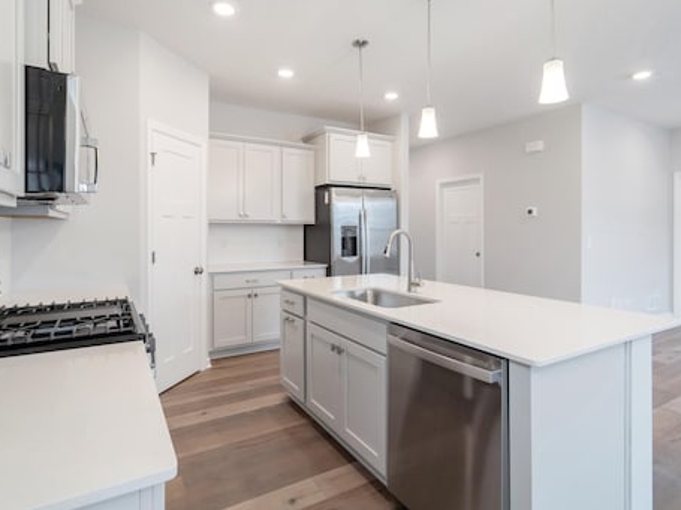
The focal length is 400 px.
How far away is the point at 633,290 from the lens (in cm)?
519

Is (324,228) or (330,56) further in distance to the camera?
(324,228)

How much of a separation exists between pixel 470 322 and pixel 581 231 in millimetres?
3522

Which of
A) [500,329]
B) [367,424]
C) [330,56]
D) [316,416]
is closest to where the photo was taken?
[500,329]

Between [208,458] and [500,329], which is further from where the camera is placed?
[208,458]

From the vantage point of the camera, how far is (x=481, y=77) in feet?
12.2

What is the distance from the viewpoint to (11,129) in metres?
1.00

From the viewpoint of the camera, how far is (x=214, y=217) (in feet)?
13.7

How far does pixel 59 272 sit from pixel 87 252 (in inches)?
8.2

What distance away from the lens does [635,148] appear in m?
5.09

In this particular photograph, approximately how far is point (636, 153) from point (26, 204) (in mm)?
6265

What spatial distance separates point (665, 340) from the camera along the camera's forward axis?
4674 millimetres

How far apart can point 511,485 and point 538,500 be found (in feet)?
0.27

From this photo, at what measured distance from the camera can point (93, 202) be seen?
2731mm

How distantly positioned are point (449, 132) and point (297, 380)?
442 cm

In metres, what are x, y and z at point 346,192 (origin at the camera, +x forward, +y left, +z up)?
(4.53, -0.07, 0.72)

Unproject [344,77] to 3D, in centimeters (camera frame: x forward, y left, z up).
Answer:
(372, -4, 170)

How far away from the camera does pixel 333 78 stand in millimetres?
3758

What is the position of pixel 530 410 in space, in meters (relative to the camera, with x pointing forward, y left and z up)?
(1.30, -0.60, -0.49)

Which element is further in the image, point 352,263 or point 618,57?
point 352,263

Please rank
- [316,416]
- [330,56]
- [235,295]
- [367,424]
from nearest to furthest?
[367,424] → [316,416] → [330,56] → [235,295]

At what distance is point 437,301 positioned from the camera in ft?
7.33

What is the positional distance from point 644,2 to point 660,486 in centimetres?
280
